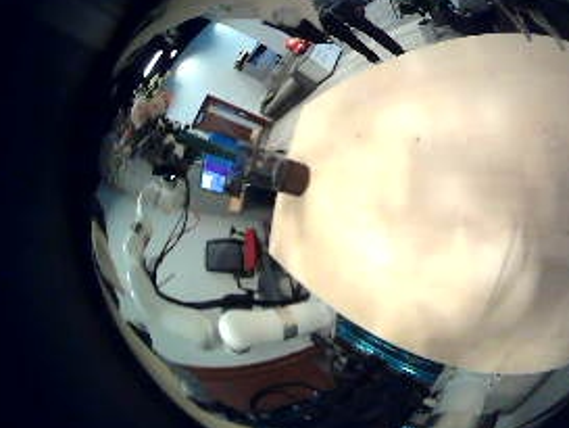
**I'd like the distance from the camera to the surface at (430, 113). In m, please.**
Around 0.168 m.

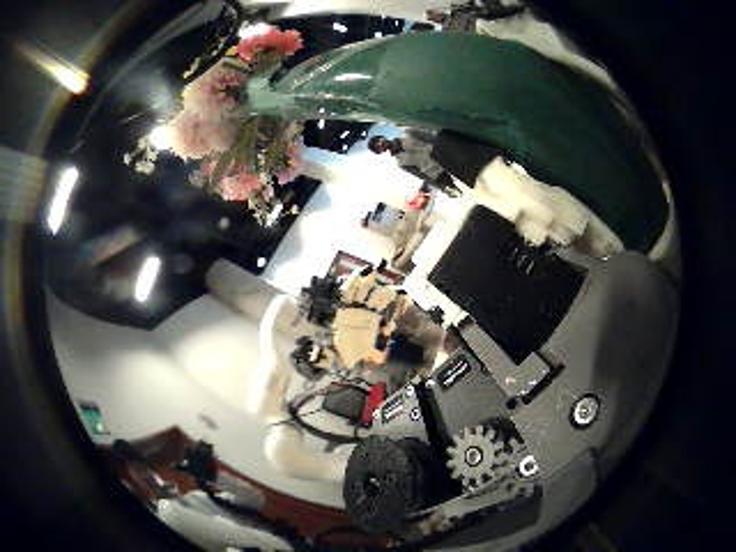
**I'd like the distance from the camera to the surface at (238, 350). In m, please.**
Around 1.865 m.

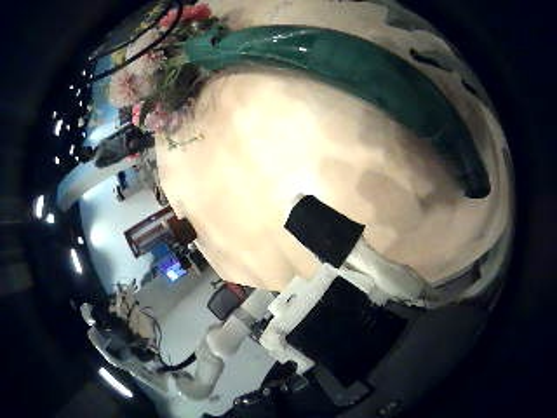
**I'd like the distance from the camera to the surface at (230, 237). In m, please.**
Around 0.312 m.

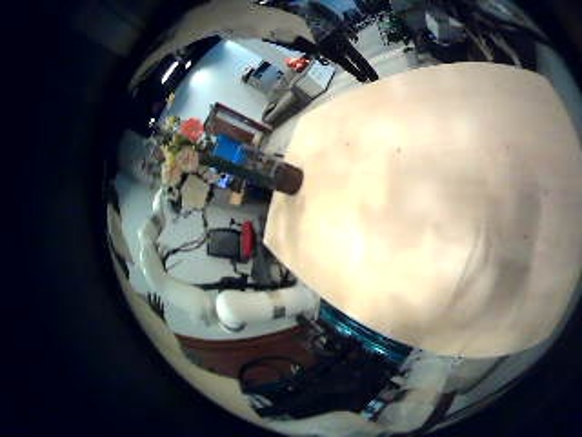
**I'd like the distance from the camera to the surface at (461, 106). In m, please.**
Around 0.229 m.

